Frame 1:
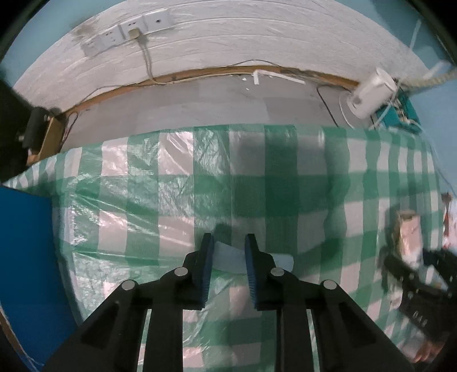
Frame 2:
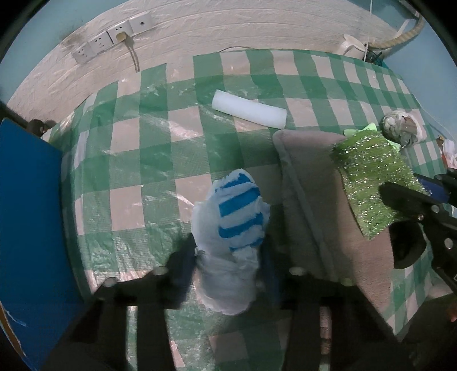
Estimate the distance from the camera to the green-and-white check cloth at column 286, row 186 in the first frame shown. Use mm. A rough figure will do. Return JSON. {"answer_mm": 143}
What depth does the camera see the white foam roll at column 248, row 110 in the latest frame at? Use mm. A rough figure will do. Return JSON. {"answer_mm": 142}
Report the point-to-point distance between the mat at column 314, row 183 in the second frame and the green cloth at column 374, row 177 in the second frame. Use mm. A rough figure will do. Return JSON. {"answer_mm": 49}
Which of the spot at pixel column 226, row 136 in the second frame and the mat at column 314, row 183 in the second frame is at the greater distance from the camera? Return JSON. {"answer": "spot at pixel column 226, row 136 in the second frame"}
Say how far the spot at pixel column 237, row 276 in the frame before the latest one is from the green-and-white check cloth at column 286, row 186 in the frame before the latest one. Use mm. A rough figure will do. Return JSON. {"answer_mm": 87}
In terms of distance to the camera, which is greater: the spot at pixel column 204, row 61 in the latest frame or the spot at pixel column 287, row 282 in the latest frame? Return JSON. {"answer": "spot at pixel column 204, row 61 in the latest frame"}
